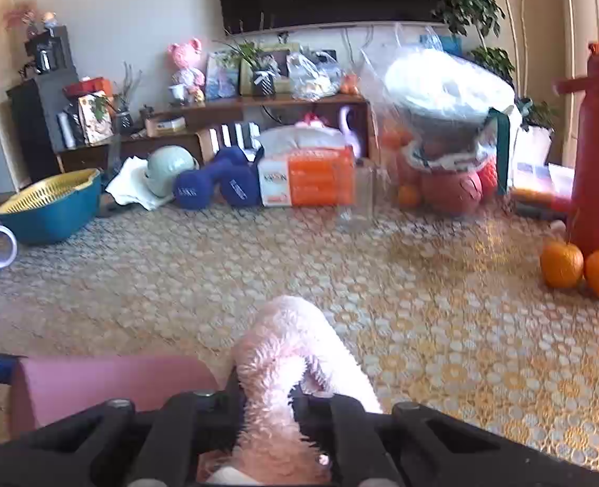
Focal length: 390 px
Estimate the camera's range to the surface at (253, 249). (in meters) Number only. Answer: 0.459
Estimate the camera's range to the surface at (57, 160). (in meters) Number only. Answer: 2.299
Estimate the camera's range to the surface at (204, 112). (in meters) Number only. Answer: 1.982
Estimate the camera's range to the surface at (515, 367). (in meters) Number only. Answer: 0.260
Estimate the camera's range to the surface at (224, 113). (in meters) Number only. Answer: 1.970
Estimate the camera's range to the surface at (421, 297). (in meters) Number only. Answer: 0.349
